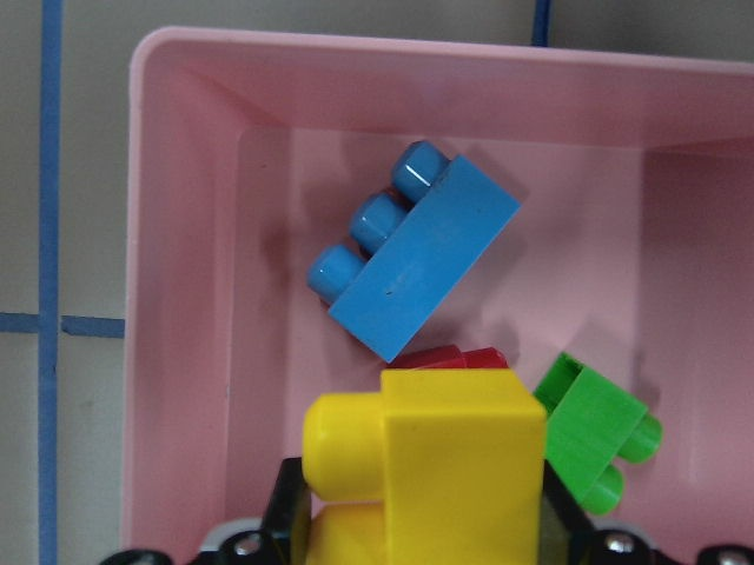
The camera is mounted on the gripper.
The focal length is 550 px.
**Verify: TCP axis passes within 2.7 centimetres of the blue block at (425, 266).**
No.

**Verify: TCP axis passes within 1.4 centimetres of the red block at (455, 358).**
No.

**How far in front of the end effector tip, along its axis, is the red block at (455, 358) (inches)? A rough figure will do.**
4 inches.

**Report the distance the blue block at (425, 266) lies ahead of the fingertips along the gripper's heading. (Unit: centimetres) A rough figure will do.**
10 centimetres.

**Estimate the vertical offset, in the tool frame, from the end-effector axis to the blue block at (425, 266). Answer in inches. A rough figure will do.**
Up by 2 inches.

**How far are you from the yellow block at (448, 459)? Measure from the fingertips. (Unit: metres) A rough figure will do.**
0.04 metres.

